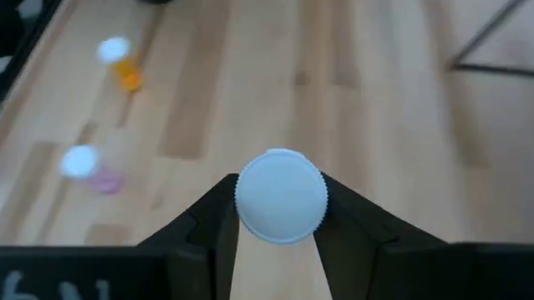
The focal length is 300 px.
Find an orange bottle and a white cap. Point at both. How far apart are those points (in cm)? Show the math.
Orange bottle: at (114, 48), depth ≈ 29.3 cm
White cap: at (280, 192), depth ≈ 8.3 cm
Difference in the image plane ≈ 17.0 cm
Depth difference = 29.3 − 8.3 = 21.0 cm
Distance = √(difference in the image plane² + depth difference²) = √(17.0² + 21.0²) = 27.0 cm
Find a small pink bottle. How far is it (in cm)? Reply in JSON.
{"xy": [83, 167], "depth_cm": 23.6}
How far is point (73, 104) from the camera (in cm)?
33.4
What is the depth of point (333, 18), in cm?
40.6
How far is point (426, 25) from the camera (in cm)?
40.5
